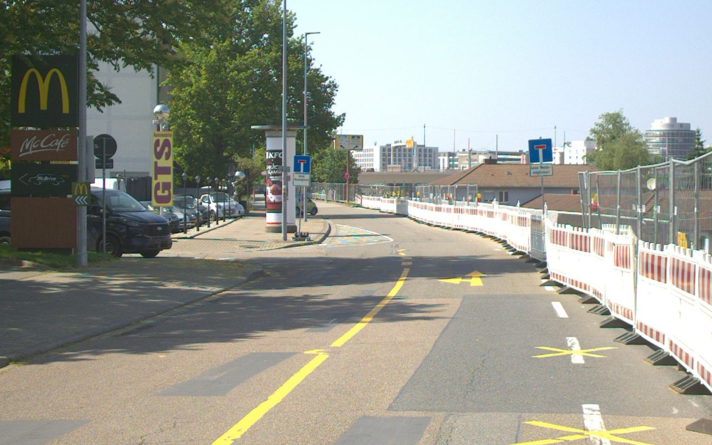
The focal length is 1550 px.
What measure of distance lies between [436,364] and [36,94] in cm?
2137

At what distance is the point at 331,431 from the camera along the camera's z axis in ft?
34.1

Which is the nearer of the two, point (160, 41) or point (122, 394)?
point (122, 394)

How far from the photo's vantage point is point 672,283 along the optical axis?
1479cm

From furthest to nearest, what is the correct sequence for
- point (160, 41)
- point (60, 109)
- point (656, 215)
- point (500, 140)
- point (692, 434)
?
point (500, 140) → point (160, 41) → point (60, 109) → point (656, 215) → point (692, 434)

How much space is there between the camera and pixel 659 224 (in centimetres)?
1998

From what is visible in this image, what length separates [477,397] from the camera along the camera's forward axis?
11930 mm

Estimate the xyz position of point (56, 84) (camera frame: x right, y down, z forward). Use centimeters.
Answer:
(-648, -298, 3374)

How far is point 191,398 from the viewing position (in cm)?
1204

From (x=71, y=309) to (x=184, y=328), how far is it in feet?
9.00

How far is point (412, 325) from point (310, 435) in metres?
8.73

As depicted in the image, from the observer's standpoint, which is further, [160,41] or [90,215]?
[160,41]

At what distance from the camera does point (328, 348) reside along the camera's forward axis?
16.1 meters

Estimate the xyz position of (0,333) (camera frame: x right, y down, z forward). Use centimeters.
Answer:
(-405, 125, 1775)

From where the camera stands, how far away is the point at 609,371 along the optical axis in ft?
45.1

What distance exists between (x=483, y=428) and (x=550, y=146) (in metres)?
29.5

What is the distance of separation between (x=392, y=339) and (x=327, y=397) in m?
5.22

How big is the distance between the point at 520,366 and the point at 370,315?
638 centimetres

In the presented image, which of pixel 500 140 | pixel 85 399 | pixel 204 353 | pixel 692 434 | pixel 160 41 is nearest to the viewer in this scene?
pixel 692 434

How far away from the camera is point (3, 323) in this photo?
1897 cm

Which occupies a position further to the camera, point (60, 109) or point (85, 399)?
point (60, 109)

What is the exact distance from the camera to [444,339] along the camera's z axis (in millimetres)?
17057

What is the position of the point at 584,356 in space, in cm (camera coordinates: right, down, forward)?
(223, 130, 1512)
